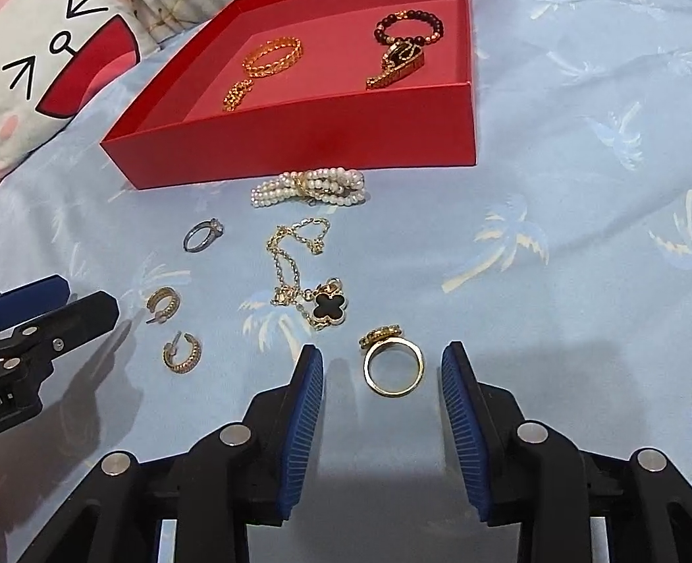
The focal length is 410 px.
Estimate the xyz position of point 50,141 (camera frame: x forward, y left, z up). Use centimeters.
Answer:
(47.1, 45.4, 19.9)

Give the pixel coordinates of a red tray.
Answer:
(314, 140)

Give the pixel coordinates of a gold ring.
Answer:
(393, 366)

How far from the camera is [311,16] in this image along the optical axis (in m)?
0.353

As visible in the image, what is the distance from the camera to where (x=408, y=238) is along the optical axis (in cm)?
17.4

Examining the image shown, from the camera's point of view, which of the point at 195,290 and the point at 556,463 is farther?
the point at 195,290

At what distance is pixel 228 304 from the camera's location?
17.7cm

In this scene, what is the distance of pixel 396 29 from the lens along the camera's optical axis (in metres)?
0.295

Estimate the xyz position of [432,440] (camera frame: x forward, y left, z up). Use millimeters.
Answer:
(119, -26, -50)

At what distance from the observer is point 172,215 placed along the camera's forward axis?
23.5 centimetres

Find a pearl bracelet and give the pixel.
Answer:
(309, 188)

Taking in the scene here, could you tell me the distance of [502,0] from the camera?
26.8 cm

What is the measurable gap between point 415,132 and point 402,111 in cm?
1.4

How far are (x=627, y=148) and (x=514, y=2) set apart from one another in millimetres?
188

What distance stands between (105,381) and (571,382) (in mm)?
197

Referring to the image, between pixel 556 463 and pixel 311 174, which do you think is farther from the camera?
pixel 311 174

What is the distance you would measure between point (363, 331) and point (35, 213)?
14.41 inches

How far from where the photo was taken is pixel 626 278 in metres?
0.129

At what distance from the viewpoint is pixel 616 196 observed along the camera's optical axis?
0.156 metres

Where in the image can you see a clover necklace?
(329, 306)

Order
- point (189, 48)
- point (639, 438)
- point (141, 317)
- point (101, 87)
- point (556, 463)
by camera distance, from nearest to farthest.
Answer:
point (556, 463)
point (639, 438)
point (141, 317)
point (189, 48)
point (101, 87)

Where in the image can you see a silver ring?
(203,234)
